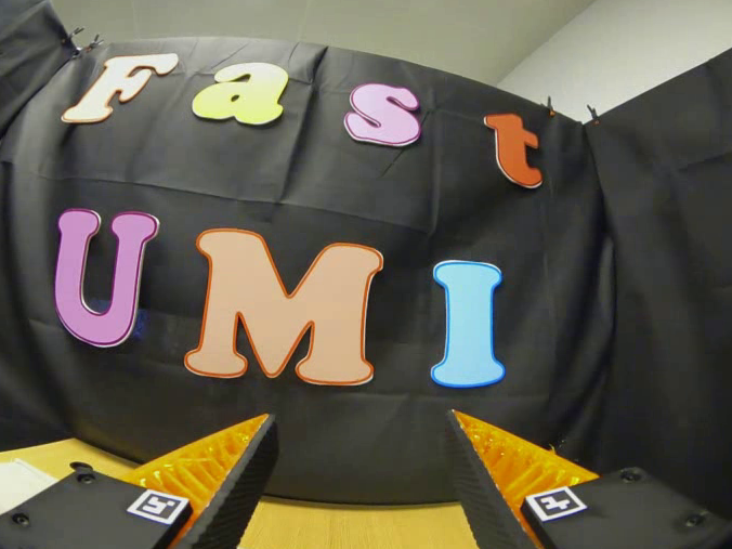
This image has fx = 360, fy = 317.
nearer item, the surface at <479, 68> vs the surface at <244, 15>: The surface at <244, 15>
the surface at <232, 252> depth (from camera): 64 cm
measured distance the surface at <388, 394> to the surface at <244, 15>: 272 cm
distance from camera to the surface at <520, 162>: 85 cm
